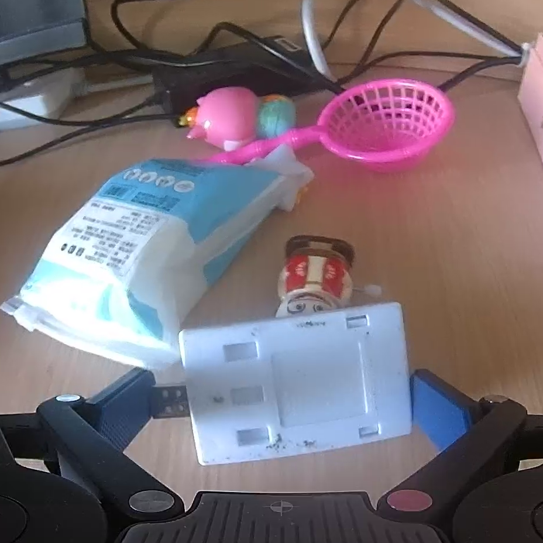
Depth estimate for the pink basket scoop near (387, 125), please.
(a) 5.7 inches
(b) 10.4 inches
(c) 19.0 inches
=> b
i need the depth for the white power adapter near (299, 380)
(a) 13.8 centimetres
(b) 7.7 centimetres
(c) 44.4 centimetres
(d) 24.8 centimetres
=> a
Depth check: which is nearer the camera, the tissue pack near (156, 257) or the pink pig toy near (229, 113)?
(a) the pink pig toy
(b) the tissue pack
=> b
